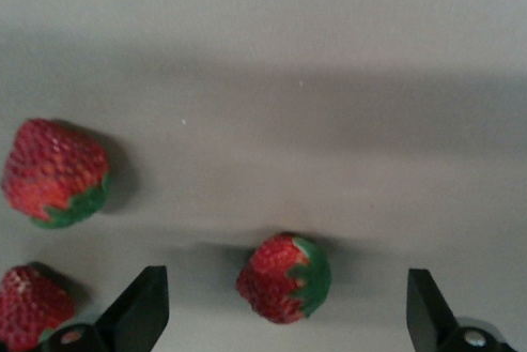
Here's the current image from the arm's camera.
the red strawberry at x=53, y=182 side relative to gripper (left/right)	left
